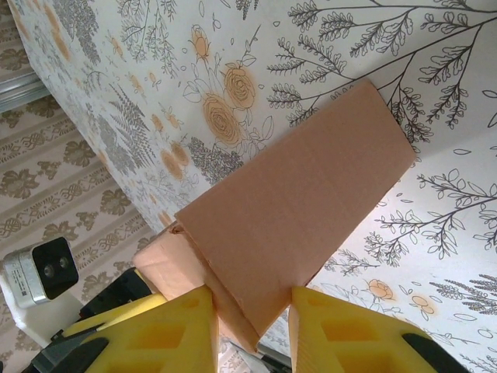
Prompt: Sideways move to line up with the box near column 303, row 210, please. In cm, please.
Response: right by 1.6 centimeters

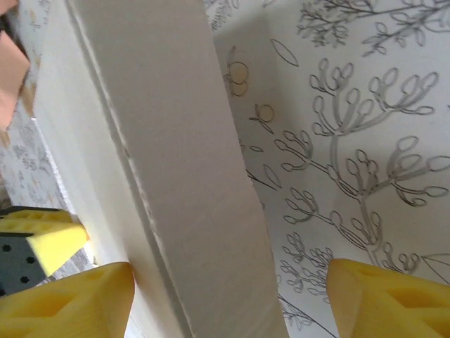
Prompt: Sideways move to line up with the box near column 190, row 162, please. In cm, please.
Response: left by 1.0 centimeters

